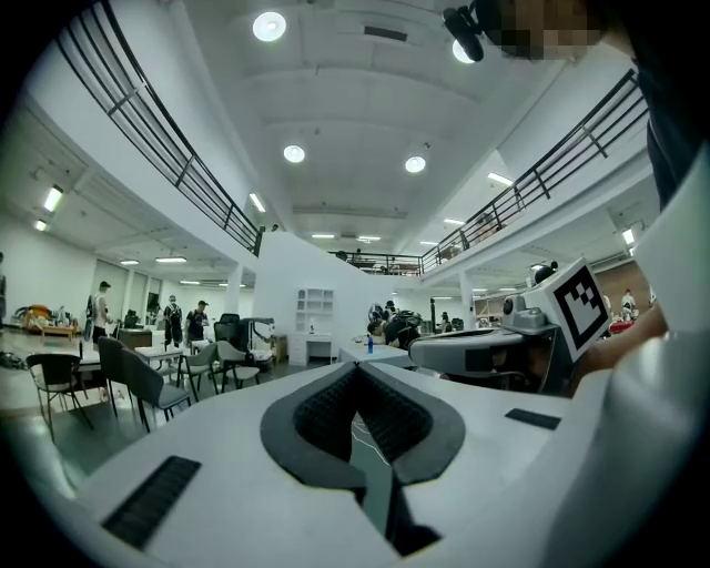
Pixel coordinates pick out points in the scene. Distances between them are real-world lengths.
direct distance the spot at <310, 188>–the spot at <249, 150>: 10 feet
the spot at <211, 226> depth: 9 feet
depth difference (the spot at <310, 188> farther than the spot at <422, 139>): 8 feet
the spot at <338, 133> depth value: 13 feet
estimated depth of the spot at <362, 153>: 15 feet
